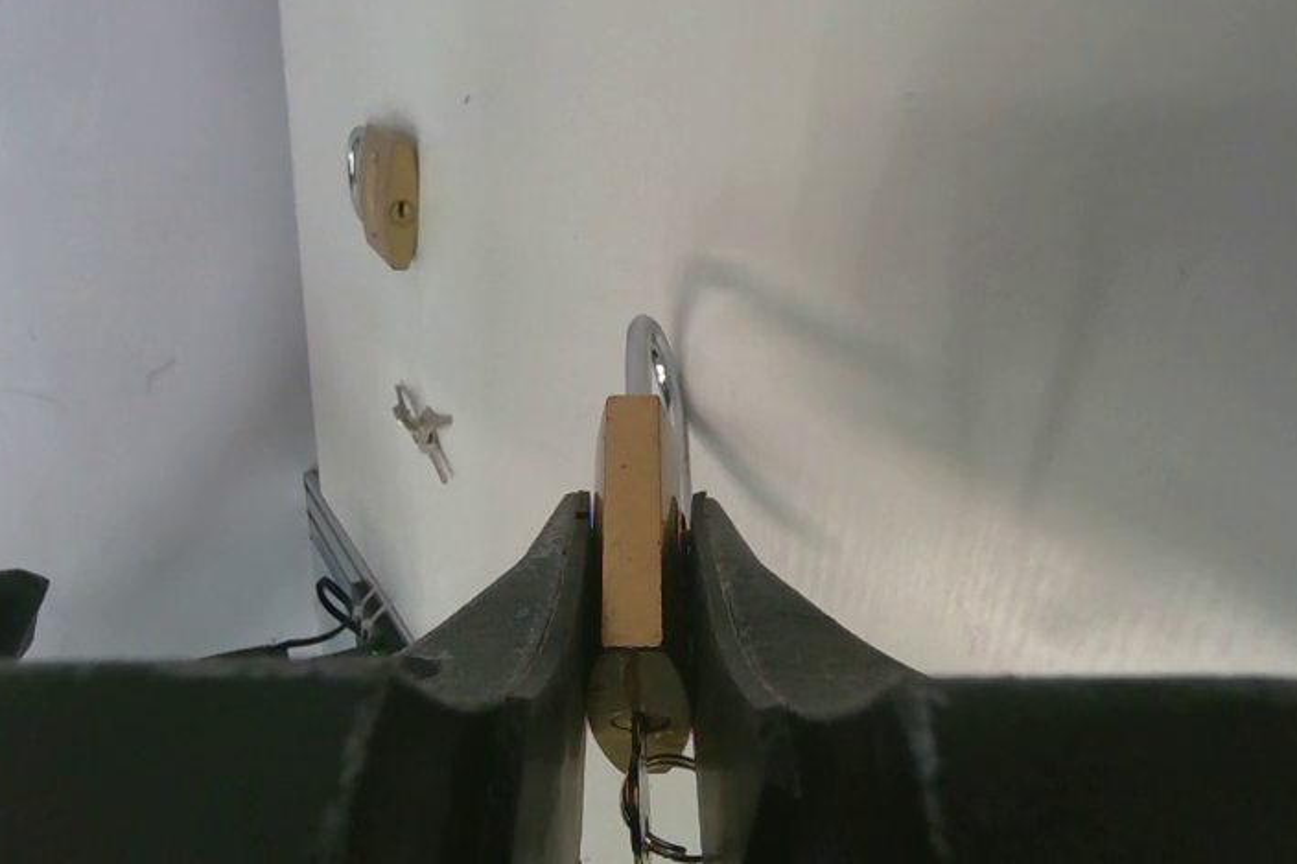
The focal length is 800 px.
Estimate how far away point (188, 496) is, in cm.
76.4
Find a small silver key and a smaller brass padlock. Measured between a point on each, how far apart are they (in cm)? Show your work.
Small silver key: pixel (420, 420), depth ≈ 45.6 cm
Smaller brass padlock: pixel (384, 153), depth ≈ 41.0 cm
Gap across the image ≈ 13.9 cm
Depth gap = 45.6 - 41.0 = 4.6 cm
Total distance = √(gap across the image² + depth gap²) = √(13.9² + 4.6²) = 14.6 cm
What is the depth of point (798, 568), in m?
0.211
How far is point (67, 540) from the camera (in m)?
0.716
